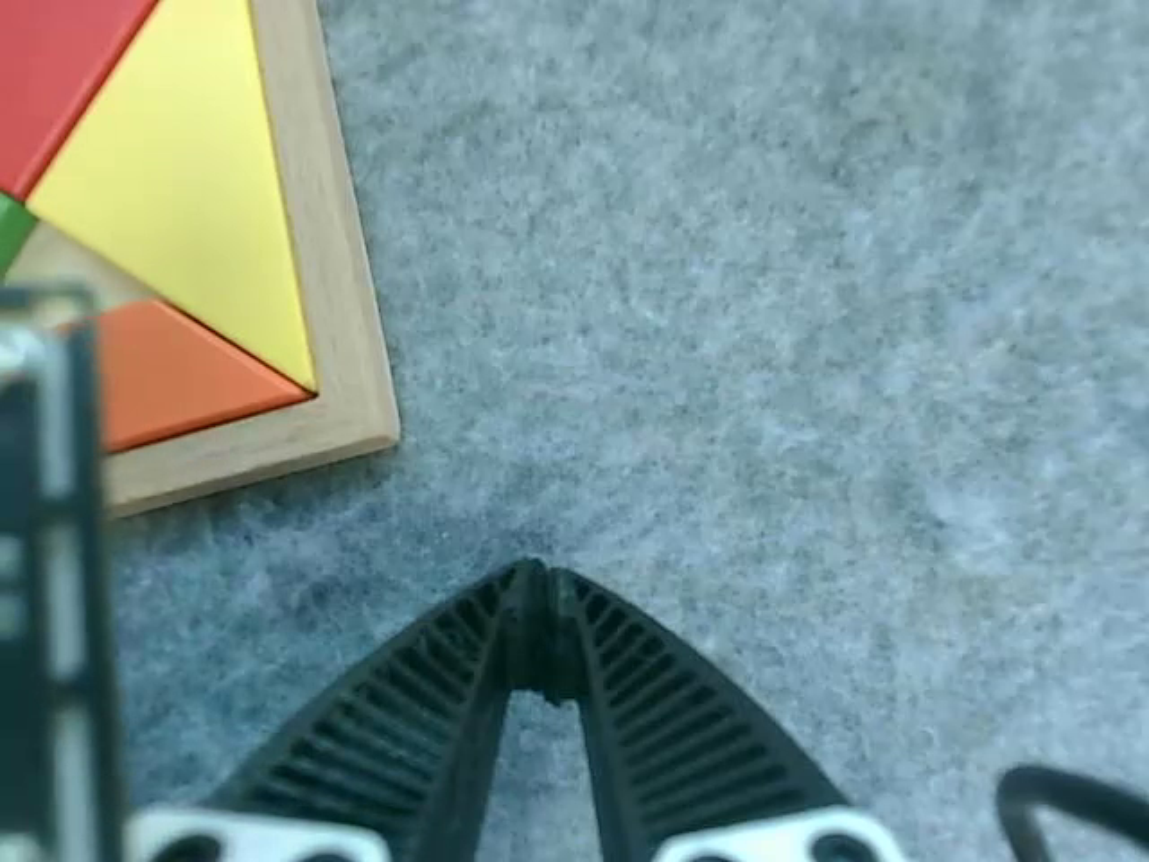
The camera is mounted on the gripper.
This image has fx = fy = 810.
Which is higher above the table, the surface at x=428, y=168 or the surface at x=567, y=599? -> the surface at x=567, y=599
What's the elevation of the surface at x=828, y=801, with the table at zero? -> 49 mm
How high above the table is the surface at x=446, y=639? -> 32 mm
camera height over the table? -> 138 mm
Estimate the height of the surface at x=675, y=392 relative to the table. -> 0 mm
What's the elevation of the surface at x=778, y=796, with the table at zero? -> 48 mm
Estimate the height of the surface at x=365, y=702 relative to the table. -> 44 mm
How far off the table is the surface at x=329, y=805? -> 56 mm
